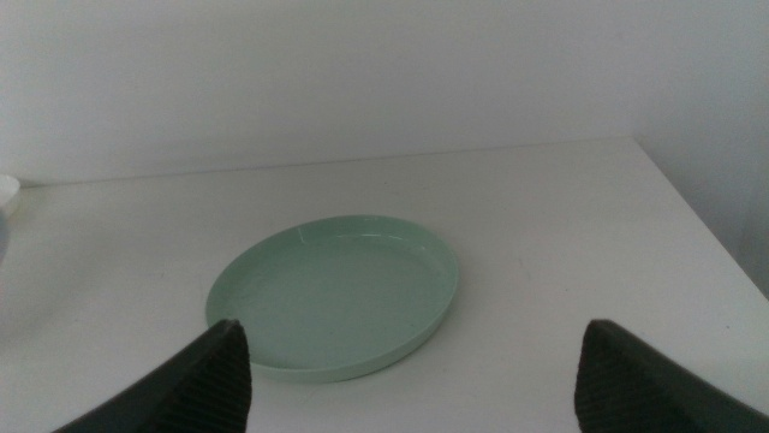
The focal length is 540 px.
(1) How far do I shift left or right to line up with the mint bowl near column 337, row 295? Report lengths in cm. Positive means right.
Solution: -4.1
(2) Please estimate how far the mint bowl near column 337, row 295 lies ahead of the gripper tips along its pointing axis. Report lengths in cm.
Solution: 26.2
